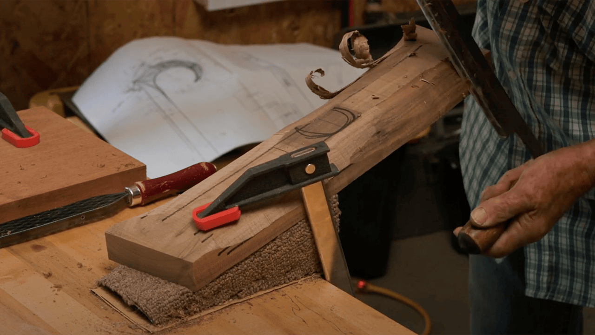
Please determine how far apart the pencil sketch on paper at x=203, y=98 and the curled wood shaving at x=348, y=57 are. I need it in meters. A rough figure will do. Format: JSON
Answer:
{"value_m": 0.6}
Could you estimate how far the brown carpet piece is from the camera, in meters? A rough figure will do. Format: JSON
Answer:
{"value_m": 1.1}
